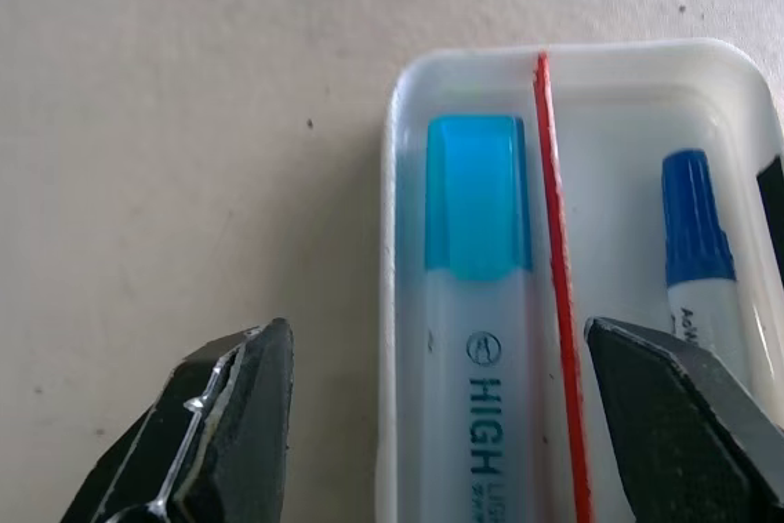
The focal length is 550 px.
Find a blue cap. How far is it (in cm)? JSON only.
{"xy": [479, 198], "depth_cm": 12.0}
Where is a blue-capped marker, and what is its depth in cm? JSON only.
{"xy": [697, 235], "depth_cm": 11.5}
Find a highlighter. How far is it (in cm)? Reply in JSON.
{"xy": [479, 364], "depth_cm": 11.2}
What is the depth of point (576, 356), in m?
0.115
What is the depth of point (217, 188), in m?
0.141
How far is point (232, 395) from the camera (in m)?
0.070
